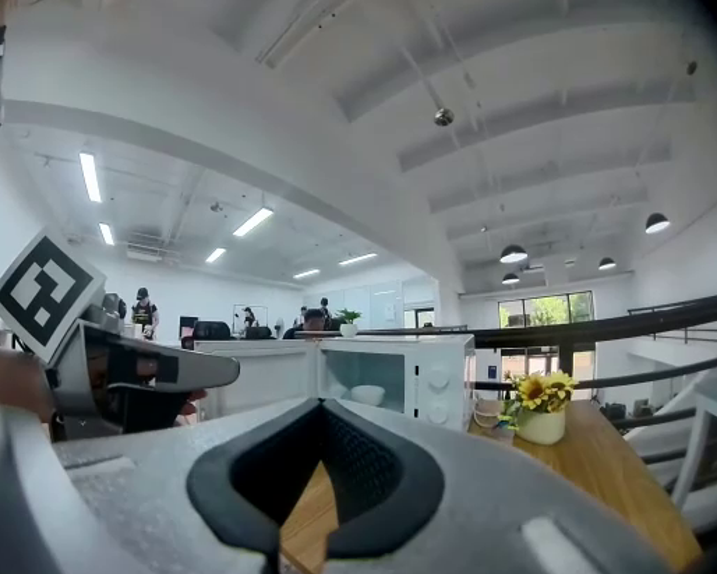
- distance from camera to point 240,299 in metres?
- 5.04 m
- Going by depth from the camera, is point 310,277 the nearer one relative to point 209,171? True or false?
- False
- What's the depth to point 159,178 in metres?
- 2.23 m
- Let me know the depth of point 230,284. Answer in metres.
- 4.98 m
